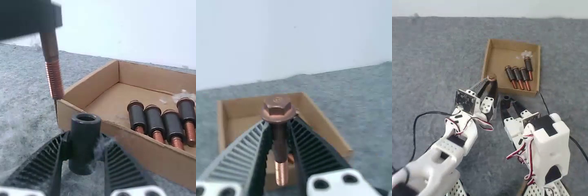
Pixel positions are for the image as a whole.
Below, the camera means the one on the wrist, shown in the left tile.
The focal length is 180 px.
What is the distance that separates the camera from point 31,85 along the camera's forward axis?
12.05 inches

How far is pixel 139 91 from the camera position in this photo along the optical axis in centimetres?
30.0

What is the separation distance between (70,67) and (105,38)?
10.4cm

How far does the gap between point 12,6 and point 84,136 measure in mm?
75

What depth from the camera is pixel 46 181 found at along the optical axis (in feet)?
0.270

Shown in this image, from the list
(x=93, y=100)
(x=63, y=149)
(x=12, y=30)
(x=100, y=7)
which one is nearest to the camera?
(x=12, y=30)

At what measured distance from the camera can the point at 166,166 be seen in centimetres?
15.6

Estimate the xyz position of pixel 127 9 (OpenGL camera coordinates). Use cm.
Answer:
(5.6, 17.0, -35.8)

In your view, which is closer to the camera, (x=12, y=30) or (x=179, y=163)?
(x=12, y=30)

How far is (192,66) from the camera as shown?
363 millimetres

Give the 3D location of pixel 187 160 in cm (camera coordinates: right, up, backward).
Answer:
(6.8, -4.7, -14.1)

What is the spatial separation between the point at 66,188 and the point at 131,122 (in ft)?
0.330

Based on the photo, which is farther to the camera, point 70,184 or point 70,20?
point 70,20

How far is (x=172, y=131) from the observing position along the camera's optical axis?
7.75 inches

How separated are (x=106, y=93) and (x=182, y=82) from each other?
4.43 inches

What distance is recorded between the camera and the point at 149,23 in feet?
1.165

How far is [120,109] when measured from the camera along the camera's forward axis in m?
0.254

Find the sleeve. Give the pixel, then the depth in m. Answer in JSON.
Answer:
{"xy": [84, 140], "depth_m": 0.109}
